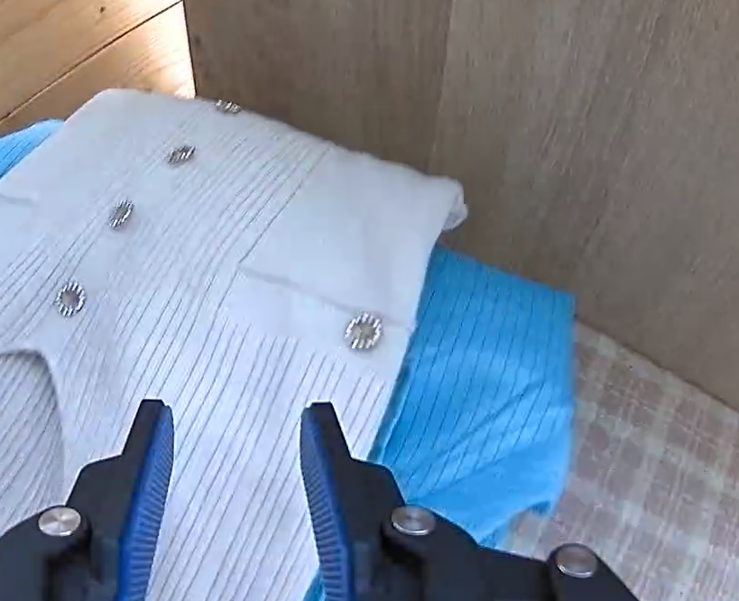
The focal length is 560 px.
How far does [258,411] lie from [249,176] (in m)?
0.09

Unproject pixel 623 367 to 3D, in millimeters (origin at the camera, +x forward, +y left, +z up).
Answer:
(284, -143, -37)

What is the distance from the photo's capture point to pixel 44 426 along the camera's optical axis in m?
0.15

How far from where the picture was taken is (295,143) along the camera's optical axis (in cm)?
22.0

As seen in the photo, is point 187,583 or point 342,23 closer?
point 187,583

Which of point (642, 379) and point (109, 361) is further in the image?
point (642, 379)

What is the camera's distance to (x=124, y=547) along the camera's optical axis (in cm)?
6.5

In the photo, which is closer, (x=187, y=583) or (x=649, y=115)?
(x=187, y=583)

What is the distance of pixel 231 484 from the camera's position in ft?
0.49

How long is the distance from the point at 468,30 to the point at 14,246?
204 millimetres

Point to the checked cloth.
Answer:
(712, 537)

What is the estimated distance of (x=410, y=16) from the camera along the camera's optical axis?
0.22 metres

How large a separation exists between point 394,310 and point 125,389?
0.09m

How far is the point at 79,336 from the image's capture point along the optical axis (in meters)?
0.17

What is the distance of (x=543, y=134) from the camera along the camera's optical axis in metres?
0.23

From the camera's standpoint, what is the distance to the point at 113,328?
16.7 centimetres

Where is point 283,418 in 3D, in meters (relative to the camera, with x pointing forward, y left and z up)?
(0.160, 0.024, -0.035)

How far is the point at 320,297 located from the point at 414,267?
35 millimetres
